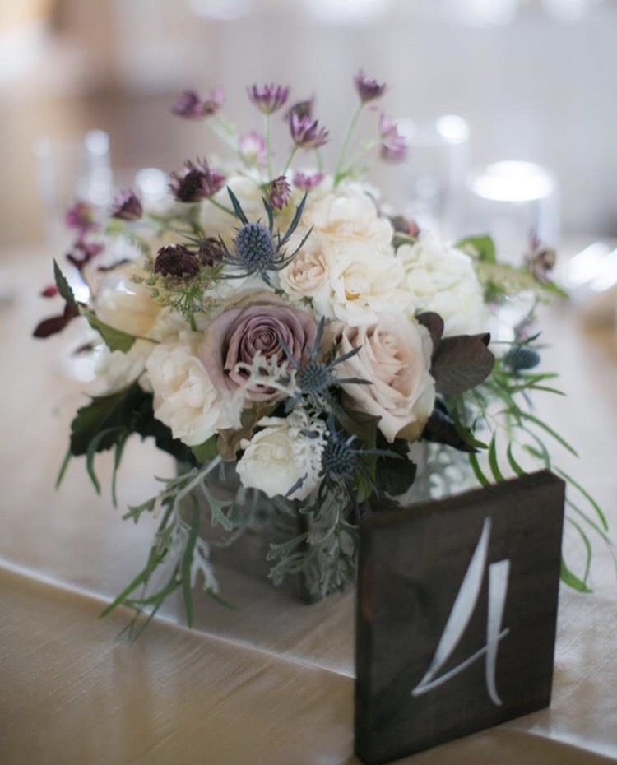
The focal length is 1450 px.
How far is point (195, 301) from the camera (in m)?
0.899
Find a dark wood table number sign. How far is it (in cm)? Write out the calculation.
Pixel: (456, 614)
Endpoints: (385, 762), (528, 475)
Span in pixels = sqrt((528 - 385)^2 + (762 - 475)^2) = 321 px
Physical span: about 18.0 cm
Depth = focal length * physical span / span in pixels = 1450 * 18.0 / 321 = 81.3 cm
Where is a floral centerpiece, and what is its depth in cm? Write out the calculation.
Pixel: (294, 348)
Endpoints: (68, 253), (595, 508)
Span in pixels = sqrt((595 - 68)^2 + (508 - 253)^2) = 585 px
Physical span: about 37.0 cm
Depth = focal length * physical span / span in pixels = 1450 * 37.0 / 585 = 91.7 cm
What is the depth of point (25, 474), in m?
1.194
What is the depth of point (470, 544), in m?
0.803
